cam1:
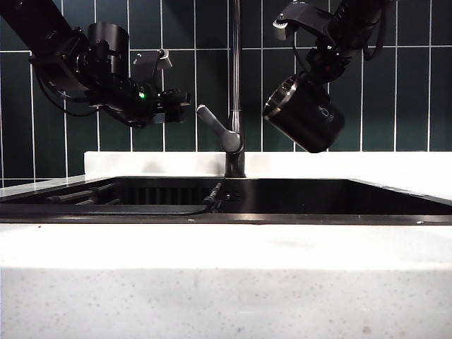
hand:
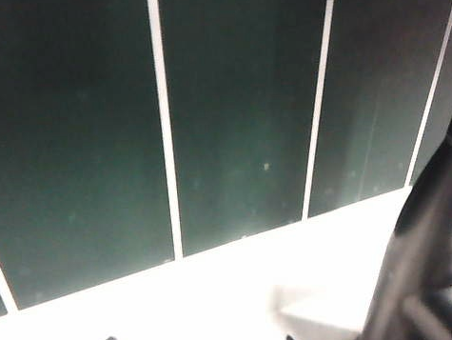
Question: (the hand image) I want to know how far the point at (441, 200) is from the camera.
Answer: The point at (441, 200) lies at roughly 16.0 cm from the camera.

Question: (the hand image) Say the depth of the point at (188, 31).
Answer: The point at (188, 31) sits 16.9 cm from the camera.

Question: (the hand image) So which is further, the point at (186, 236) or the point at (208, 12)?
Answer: For the point at (186, 236) versus the point at (208, 12), the deeper object is the point at (186, 236).

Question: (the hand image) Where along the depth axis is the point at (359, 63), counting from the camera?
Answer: The distance from the camera to the point at (359, 63) comes out to 21.3 cm.

